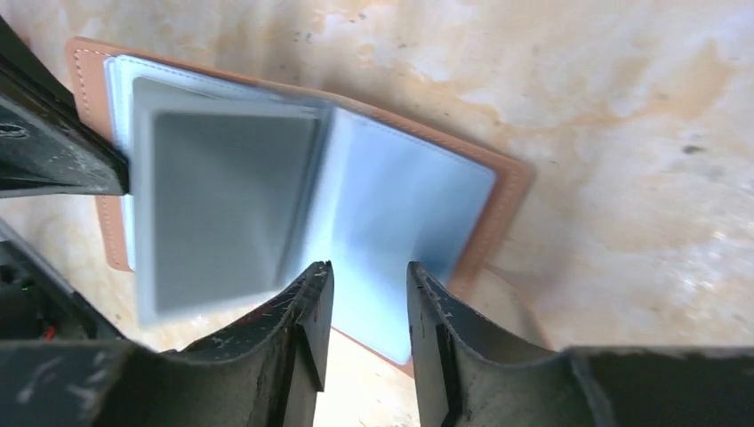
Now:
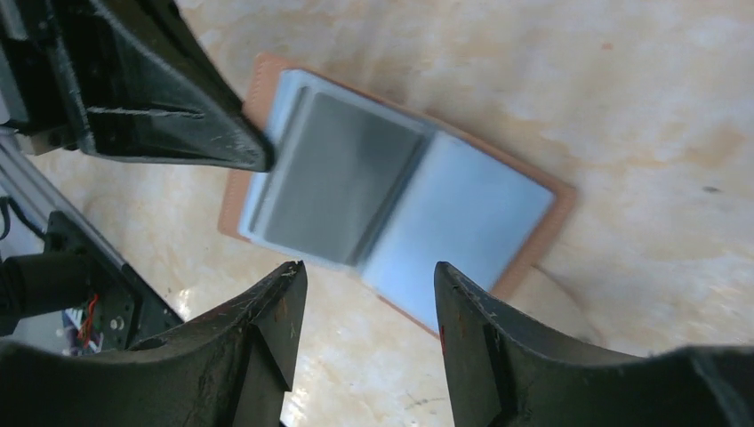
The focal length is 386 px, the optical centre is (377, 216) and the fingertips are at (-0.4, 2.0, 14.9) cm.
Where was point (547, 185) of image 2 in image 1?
[483, 161]
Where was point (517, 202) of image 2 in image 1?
[451, 187]
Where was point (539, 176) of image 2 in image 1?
[471, 151]
